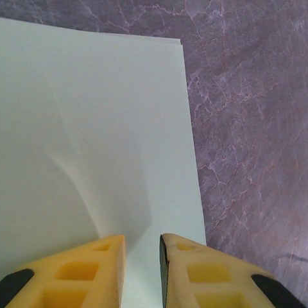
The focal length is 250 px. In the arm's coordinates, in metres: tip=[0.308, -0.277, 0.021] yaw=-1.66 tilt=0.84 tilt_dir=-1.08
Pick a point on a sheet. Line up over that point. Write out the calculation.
Sheet: pixel (62, 115)
Spot straight below the gripper: (123, 241)
Offset right in the picture ≈ -0.024 m
Offset up in the picture ≈ 0.048 m
Picture right, in the arm's axes = (cos(yaw), sin(yaw)) = (cos(-1.66), sin(-1.66)) = (-0.089, -0.996)
Picture up, in the arm's axes = (-sin(yaw), cos(yaw)) = (0.996, -0.089)
Move = offset right · picture right + offset up · picture up = -0.024 · (-0.089, -0.996) + 0.048 · (0.996, -0.089) = (0.050, 0.020) m
Target = tip + move = (0.308, -0.277) + (0.050, 0.020) = (0.358, -0.257) m
Length of the move = √(0.050² + 0.020²) = 0.054 m
Already lined up (within 0.02 m)? 0.054 ≥ 0.02, so no
